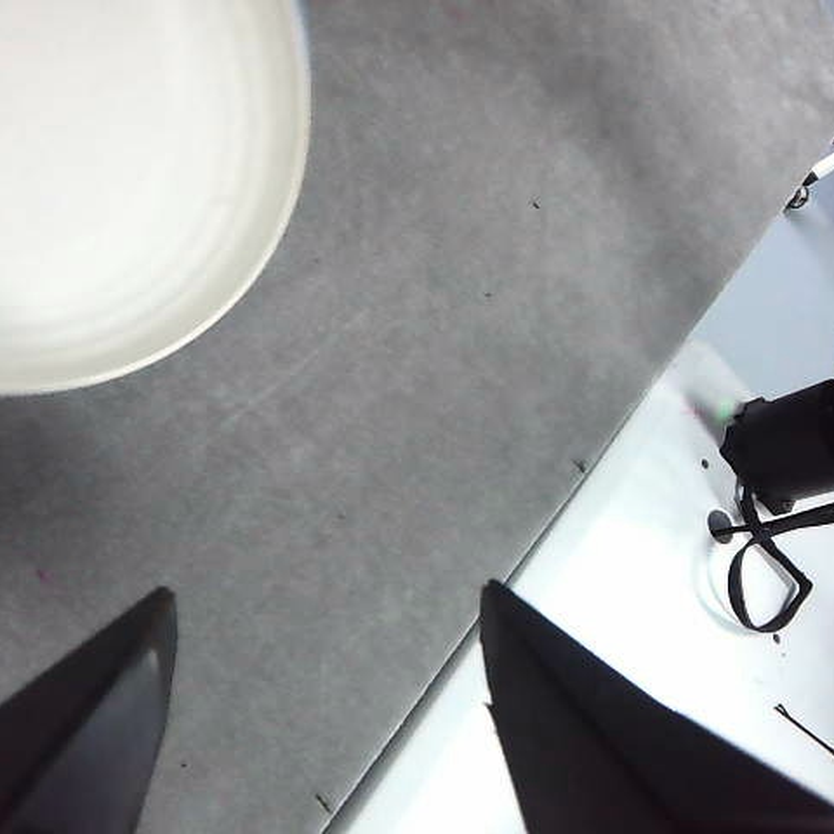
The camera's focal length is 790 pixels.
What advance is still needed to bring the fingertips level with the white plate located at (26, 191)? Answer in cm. The white plate located at (26, 191): 18.0 centimetres.
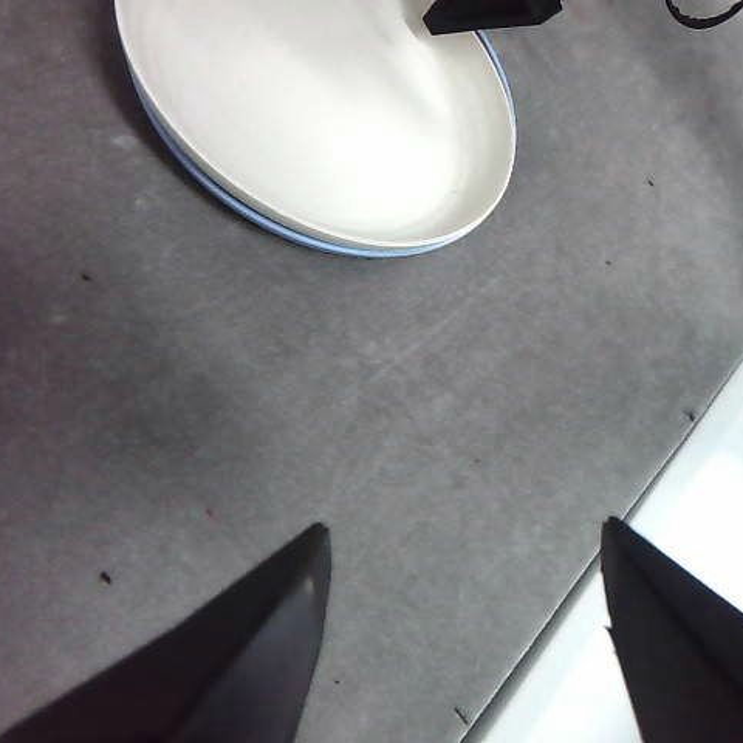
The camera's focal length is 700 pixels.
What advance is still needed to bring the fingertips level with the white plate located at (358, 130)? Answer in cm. The white plate located at (358, 130): 29.2 centimetres.
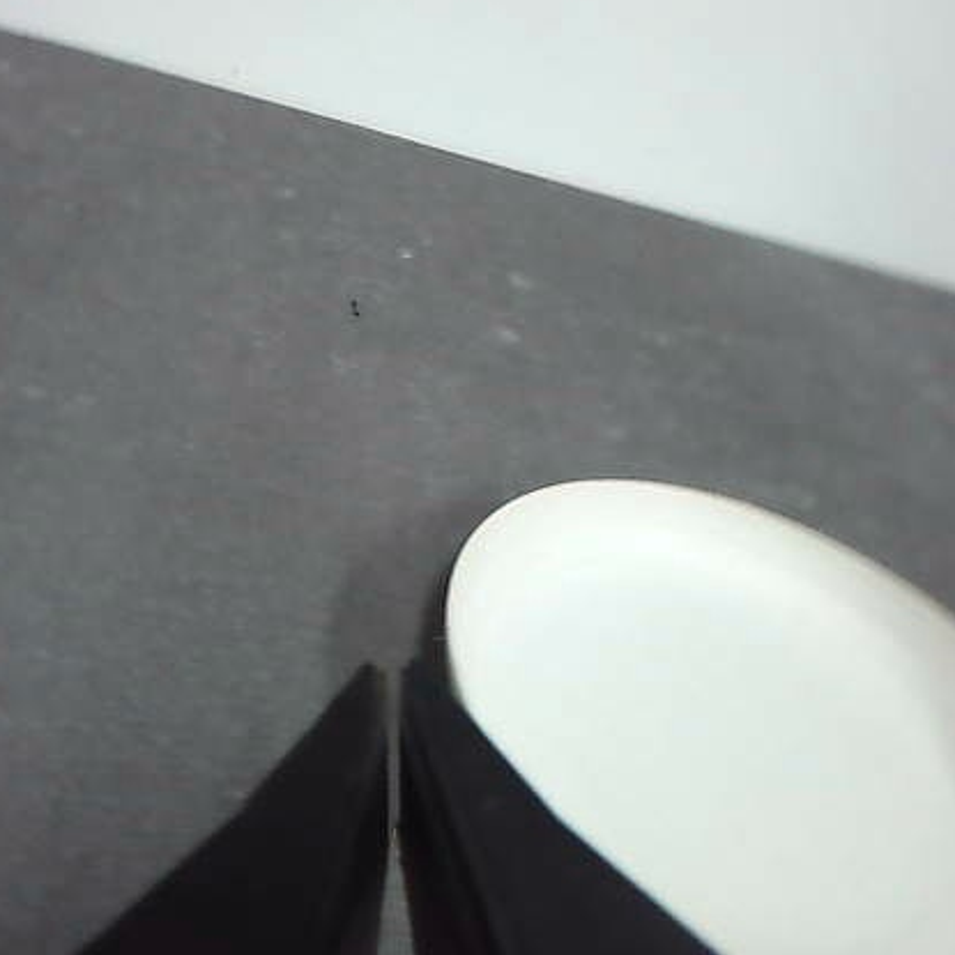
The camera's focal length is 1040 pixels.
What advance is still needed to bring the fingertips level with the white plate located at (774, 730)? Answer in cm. The white plate located at (774, 730): 16.3 centimetres.
